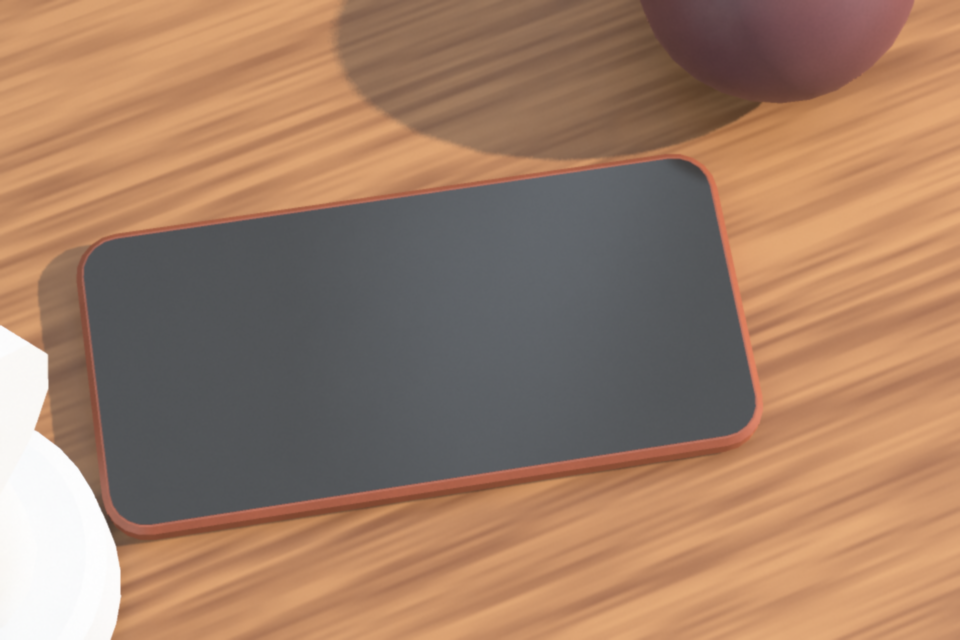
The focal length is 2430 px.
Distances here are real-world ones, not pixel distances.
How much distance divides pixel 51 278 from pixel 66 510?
78mm

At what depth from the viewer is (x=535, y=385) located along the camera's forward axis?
1.922 feet

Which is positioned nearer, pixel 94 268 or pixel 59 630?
pixel 59 630

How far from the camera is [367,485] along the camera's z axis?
576 mm

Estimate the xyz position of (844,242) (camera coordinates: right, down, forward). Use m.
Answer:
(0.091, -0.019, 0.609)

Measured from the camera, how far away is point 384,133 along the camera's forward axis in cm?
61.6

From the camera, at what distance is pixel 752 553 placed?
0.581 metres

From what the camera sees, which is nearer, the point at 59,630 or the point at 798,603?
the point at 59,630

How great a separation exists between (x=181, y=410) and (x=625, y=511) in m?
0.109

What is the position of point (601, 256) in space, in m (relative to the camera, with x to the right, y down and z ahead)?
(0.030, -0.016, 0.598)

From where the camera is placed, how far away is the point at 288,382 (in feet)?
1.918

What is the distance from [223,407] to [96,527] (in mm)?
50

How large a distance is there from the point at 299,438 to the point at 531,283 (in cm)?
6.9

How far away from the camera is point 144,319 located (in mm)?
589

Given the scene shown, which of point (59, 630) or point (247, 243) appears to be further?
point (247, 243)

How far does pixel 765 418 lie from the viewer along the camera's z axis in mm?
593

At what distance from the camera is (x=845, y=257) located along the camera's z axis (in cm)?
60.8
